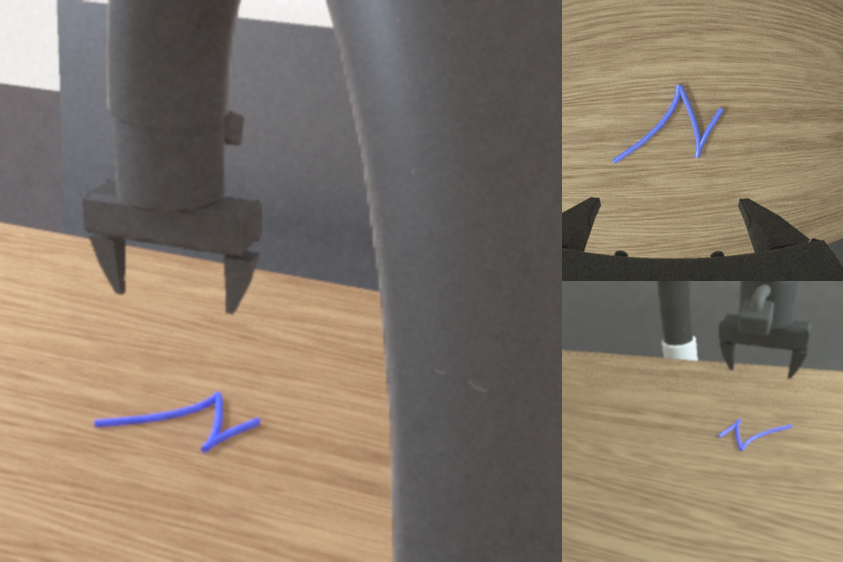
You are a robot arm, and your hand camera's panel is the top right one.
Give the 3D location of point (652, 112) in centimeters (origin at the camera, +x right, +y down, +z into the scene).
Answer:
(-5.0, -2.9, 20.6)

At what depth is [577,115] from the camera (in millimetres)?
191

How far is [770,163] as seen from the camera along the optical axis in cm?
25.3

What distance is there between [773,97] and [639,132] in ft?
0.496

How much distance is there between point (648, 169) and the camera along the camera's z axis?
0.226 meters

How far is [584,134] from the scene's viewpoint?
199mm

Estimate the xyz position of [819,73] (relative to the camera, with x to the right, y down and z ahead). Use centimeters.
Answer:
(14.9, -8.2, 22.8)

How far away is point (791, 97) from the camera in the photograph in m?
0.230

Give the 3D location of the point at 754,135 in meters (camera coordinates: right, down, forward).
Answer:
(0.059, -0.006, 0.236)

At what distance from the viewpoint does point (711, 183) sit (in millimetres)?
246

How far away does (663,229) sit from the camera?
10.08 inches

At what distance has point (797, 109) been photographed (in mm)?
237

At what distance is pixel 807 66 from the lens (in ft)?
0.729
